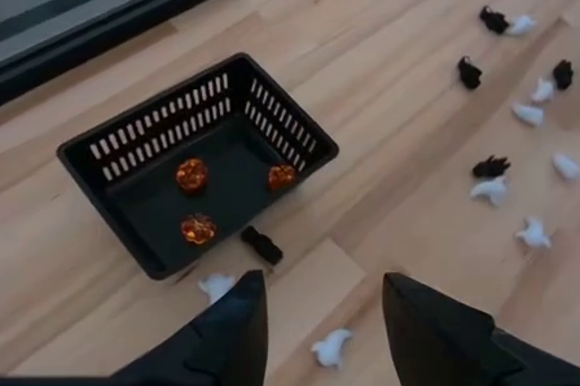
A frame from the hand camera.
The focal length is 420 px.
Query: Turn the image a quarter turn counterclockwise. Which of the white ghost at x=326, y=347 or the orange rounded decoration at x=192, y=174 would then be further right? Answer in JSON.
Result: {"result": "the white ghost"}
Query: From the camera's view, which side of the gripper, left or right, is the same side the orange rounded decoration is on? Answer in JSON.
Result: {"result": "left"}
Query: If the screen darkens row by row starting at the top, which of the white ghost or the orange rounded decoration goes dark first? Answer in JSON.
Result: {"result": "the orange rounded decoration"}
Query: If the image were flipped vertically, which would be further left, the orange rounded decoration or the white ghost? Answer in JSON.
Result: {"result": "the orange rounded decoration"}
